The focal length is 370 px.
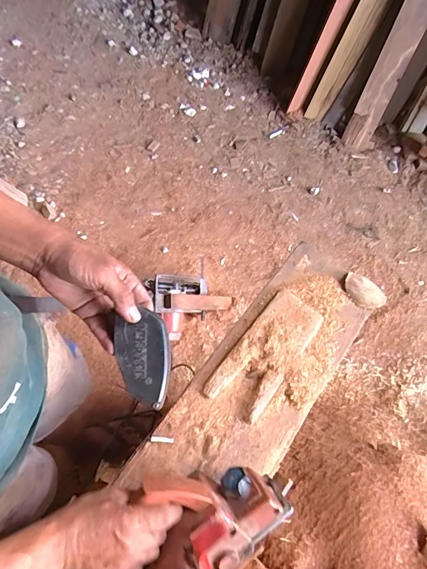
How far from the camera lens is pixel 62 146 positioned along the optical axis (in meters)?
1.819

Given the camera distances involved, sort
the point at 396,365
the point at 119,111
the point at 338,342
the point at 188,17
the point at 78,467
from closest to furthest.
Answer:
the point at 338,342 → the point at 78,467 → the point at 396,365 → the point at 119,111 → the point at 188,17

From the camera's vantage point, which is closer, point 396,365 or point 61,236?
point 61,236

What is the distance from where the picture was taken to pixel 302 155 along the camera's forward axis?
6.190ft

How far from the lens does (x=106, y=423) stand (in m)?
1.255

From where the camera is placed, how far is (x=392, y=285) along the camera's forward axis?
1.575 metres

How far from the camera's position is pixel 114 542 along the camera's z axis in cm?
43.9

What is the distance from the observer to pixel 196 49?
2158 mm

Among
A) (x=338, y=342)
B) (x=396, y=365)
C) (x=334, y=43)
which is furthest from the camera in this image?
(x=334, y=43)

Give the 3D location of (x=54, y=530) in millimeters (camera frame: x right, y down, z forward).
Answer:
(-181, 279, 429)

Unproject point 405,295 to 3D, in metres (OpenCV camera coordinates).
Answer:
(0.795, 0.045, 1.546)

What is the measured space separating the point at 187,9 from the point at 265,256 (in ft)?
5.834

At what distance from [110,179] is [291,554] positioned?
154.0cm

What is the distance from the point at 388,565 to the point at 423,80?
1.836 m

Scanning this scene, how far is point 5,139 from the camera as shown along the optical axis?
1.782 metres

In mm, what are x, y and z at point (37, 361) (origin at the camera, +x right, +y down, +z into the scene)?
(-249, 108, 529)

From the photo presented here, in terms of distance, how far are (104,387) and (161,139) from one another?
127.1cm

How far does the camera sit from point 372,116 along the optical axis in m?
1.760

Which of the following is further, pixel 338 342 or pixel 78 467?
pixel 78 467

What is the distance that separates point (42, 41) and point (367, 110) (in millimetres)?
1891

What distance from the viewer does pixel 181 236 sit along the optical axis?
160.0 centimetres

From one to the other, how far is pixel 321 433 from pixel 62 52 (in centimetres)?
242.8
